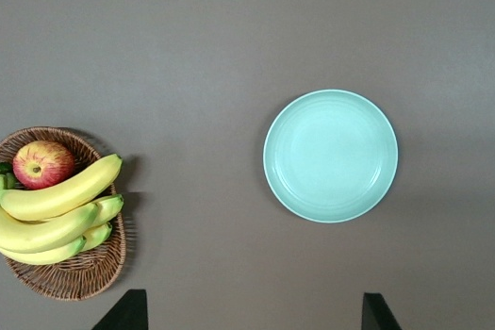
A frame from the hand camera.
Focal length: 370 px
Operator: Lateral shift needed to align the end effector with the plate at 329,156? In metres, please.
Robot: right 0.088
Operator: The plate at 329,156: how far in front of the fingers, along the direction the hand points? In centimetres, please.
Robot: 40.4
